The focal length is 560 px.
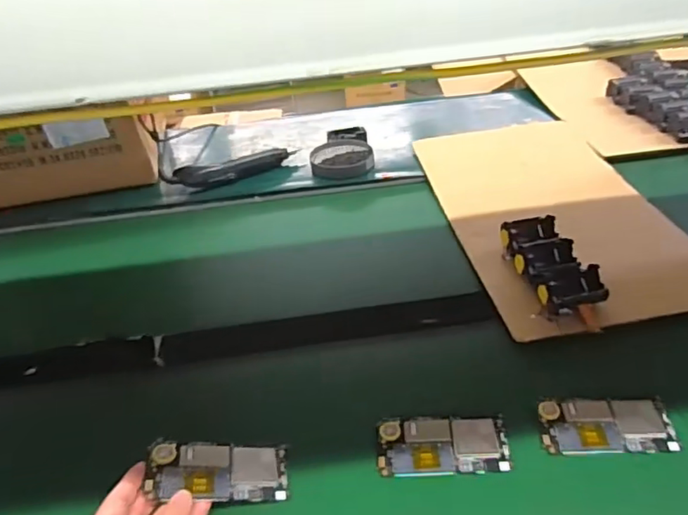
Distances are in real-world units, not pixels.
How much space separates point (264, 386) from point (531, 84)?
89.6 cm

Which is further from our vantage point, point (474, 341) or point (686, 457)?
point (474, 341)

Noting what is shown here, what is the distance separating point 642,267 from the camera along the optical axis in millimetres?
717

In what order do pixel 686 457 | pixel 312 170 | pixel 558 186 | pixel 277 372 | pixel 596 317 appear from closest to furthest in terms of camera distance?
pixel 686 457 < pixel 596 317 < pixel 277 372 < pixel 558 186 < pixel 312 170

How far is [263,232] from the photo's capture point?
1028 millimetres

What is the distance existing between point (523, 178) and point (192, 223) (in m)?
0.588

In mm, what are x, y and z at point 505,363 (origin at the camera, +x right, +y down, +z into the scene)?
(188, 123, 646)

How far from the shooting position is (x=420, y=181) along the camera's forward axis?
3.151 ft

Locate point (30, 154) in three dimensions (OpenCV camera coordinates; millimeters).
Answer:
(-502, -164, 920)

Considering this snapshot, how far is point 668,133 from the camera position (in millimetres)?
976

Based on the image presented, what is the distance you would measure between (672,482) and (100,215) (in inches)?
36.56

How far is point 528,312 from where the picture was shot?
654 mm

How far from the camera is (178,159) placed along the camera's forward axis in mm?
1140

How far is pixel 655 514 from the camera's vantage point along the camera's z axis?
48.5cm

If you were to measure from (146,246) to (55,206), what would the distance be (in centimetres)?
16.0

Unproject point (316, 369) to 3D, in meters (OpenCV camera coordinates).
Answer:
(-0.034, 0.139, 0.696)

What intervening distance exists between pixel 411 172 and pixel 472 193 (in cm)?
13.0

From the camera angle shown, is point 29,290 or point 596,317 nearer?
point 596,317

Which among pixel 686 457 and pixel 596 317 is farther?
pixel 596 317

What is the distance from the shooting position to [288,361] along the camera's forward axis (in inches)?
27.73

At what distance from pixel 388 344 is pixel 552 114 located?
66.1 cm

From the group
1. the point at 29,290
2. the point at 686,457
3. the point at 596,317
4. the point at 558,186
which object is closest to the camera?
the point at 686,457

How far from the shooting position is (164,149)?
3.852ft
